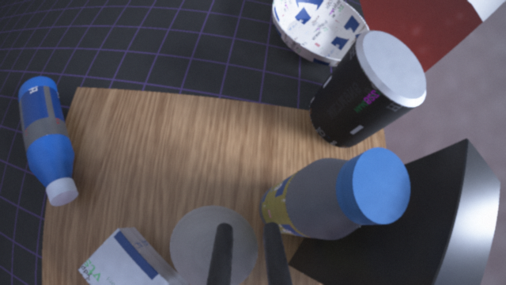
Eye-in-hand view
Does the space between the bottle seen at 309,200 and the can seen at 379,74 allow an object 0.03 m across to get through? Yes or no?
yes
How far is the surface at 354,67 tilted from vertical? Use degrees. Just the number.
0
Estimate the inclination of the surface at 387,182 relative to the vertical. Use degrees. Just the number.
90
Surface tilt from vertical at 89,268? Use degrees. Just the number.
90
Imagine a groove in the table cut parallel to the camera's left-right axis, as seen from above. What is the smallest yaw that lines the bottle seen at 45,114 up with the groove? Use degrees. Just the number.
55
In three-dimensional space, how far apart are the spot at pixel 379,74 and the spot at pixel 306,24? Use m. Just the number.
0.19
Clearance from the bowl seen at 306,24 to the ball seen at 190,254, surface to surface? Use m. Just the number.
0.18
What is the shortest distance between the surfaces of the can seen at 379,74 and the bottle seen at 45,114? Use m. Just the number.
0.24
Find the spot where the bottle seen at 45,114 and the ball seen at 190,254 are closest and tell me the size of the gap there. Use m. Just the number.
0.10
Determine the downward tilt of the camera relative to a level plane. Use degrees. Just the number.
69
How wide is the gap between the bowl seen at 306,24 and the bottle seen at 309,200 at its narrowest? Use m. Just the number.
0.13
